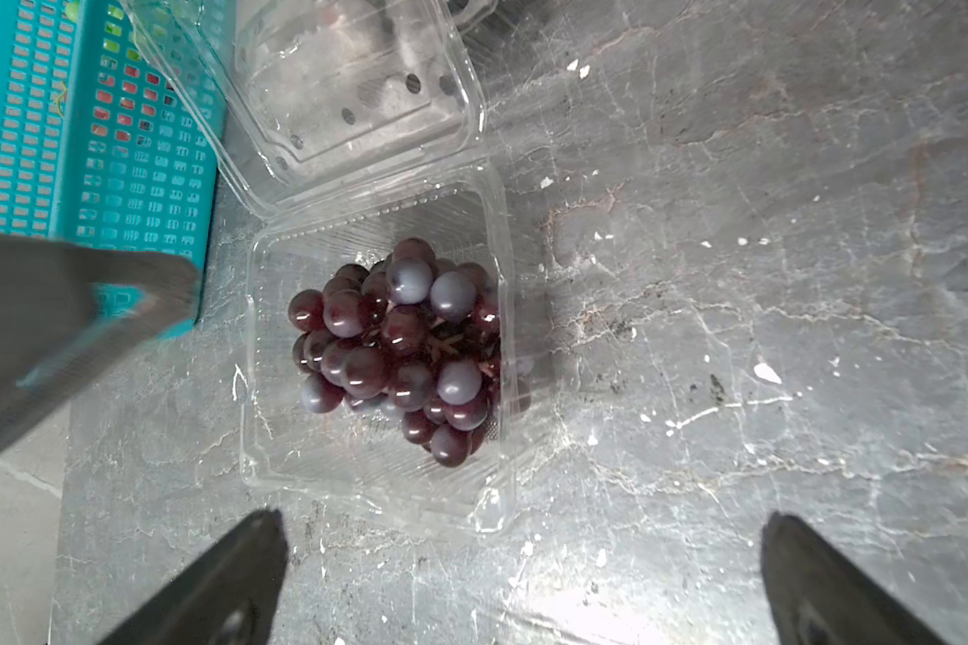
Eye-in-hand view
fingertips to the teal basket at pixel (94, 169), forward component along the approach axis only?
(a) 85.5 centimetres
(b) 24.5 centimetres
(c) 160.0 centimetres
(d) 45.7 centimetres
(b) 24.5 centimetres
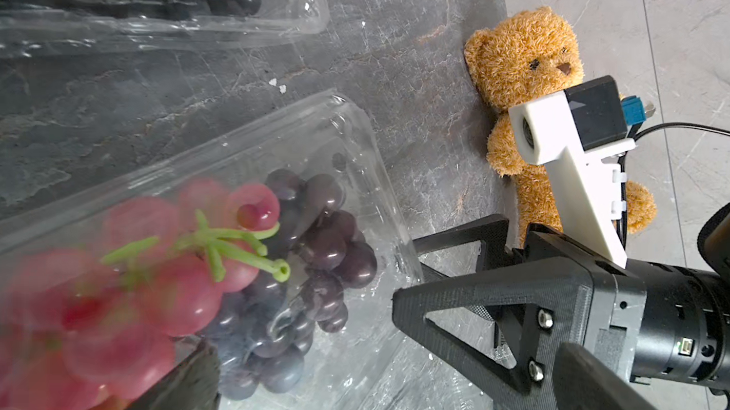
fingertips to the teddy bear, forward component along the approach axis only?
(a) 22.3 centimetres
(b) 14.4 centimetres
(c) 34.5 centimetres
(c) 34.5 centimetres
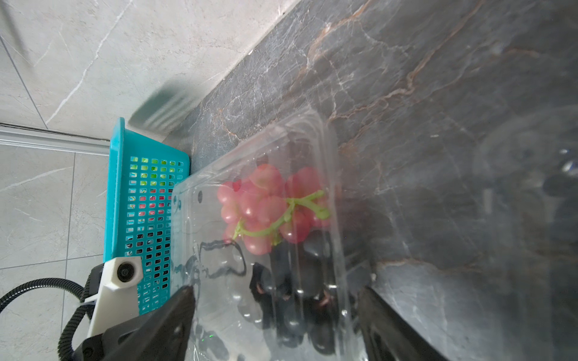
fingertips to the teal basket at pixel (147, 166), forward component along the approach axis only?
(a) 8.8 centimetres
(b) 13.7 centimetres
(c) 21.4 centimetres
(c) 21.4 centimetres
